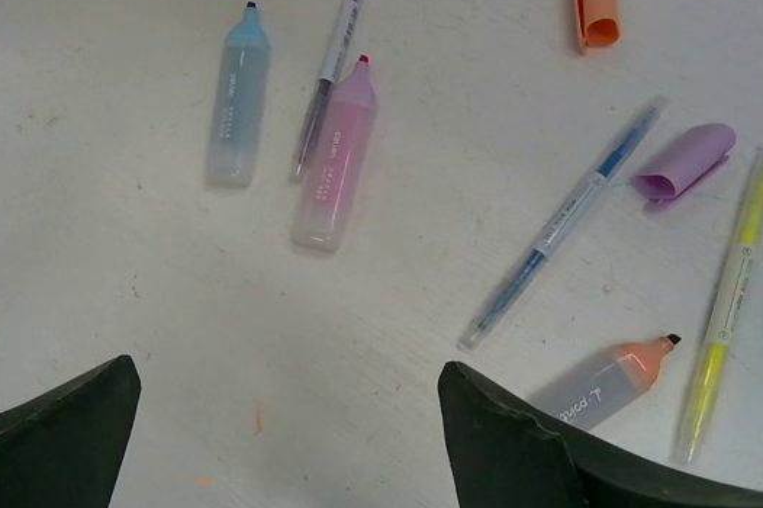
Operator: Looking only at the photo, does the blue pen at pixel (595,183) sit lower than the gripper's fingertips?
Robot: No
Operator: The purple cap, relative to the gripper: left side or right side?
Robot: Right
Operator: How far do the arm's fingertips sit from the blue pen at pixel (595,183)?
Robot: Around 20.0 centimetres
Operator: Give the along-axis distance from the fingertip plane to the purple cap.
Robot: Around 13.1 centimetres
